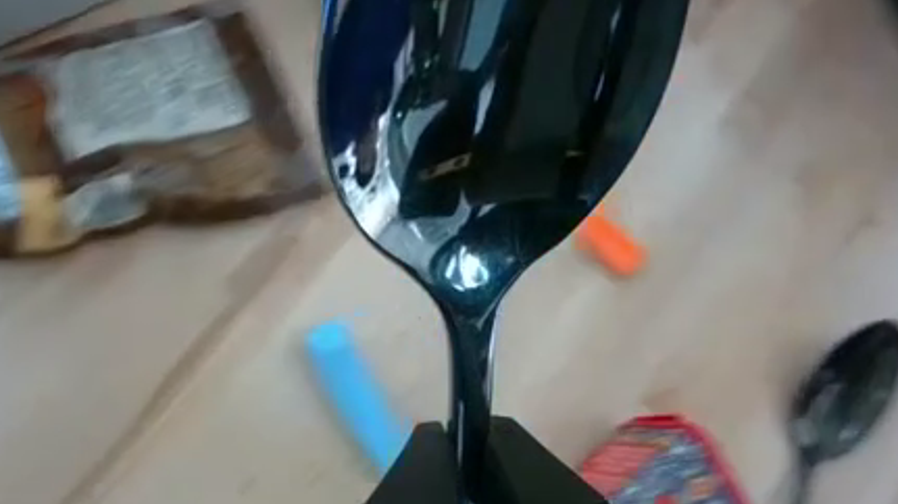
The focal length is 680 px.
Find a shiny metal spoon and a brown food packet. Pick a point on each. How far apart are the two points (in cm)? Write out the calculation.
Shiny metal spoon: at (503, 119), depth ≈ 9.0 cm
Brown food packet: at (96, 128), depth ≈ 21.2 cm
Difference across the image ≈ 11.4 cm
Depth difference = 21.2 - 9.0 = 12.2 cm
Distance = √(difference across the image² + depth difference²) = √(11.4² + 12.2²) = 16.7 cm
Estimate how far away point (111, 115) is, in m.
0.22
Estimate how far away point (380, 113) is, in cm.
9.1
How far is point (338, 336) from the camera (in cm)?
22.6
